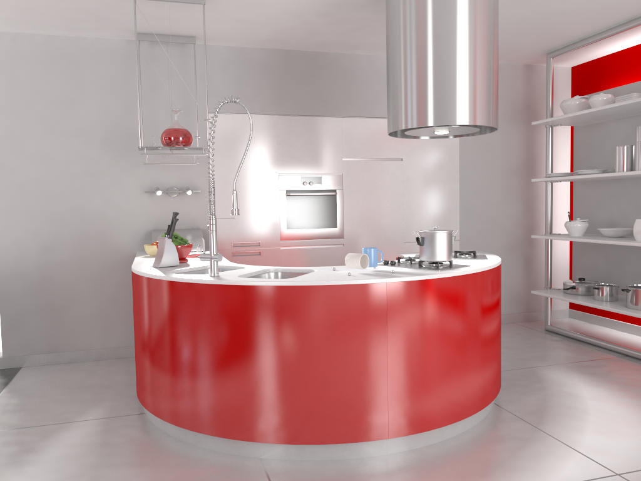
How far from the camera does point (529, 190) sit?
5656 mm

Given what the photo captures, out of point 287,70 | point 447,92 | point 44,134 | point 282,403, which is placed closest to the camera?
point 282,403

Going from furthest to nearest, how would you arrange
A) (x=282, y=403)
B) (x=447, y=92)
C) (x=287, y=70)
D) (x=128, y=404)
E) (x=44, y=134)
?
1. (x=287, y=70)
2. (x=44, y=134)
3. (x=128, y=404)
4. (x=447, y=92)
5. (x=282, y=403)

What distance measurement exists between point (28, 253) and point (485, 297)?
3.47 meters

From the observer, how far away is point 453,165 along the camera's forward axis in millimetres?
5393

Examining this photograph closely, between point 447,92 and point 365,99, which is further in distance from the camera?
point 365,99

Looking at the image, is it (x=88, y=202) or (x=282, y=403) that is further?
(x=88, y=202)

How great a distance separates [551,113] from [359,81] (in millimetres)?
1800

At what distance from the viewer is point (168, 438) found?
2978 millimetres

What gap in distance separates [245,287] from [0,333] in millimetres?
2991

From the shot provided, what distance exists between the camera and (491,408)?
3308 millimetres

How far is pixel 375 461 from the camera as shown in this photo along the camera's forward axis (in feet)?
8.77

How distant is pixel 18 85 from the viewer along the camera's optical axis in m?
4.29

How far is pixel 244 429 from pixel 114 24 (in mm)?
3121

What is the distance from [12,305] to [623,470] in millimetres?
4252

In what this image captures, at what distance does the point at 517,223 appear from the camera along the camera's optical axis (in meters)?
5.64

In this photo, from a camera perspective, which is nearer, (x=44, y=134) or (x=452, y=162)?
(x=44, y=134)

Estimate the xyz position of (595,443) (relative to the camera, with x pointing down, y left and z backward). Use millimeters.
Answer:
(1030, -1395, -2816)

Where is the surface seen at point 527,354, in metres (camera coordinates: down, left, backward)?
(0.92, -1.67, -4.49)

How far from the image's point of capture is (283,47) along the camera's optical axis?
15.7ft

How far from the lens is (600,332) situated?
17.0 ft

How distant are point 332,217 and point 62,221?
2266 mm

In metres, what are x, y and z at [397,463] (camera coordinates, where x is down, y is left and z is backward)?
(1.06, -0.37, -2.64)
